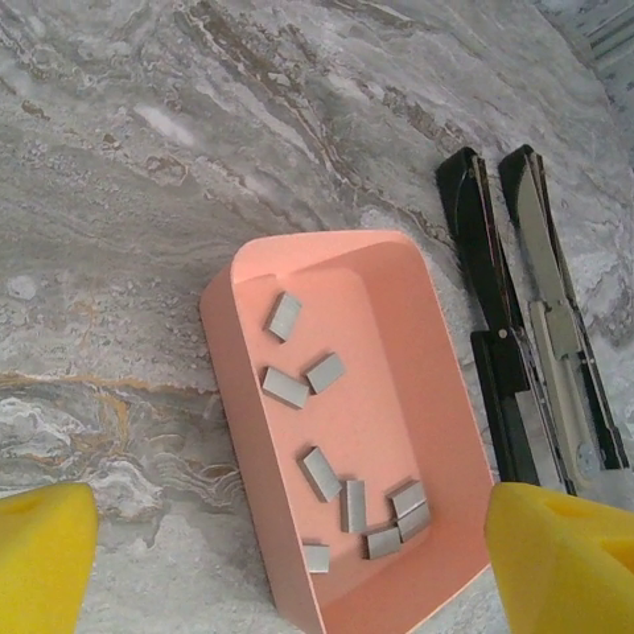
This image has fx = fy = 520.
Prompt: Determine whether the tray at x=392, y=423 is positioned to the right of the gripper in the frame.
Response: yep

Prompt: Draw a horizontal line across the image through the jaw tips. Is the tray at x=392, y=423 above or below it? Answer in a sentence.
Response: The tray at x=392, y=423 appears above the jaw tips in the image.

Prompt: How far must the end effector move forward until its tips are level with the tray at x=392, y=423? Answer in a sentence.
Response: Depth-wise, along the approach, the tray at x=392, y=423 lies in front of the fingers by 0.180 m.

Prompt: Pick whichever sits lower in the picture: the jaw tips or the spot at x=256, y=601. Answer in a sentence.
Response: In the picture, the spot at x=256, y=601 appears lower than the jaw tips.

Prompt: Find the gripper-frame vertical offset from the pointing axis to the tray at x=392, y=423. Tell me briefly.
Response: Go 0.115 m down.

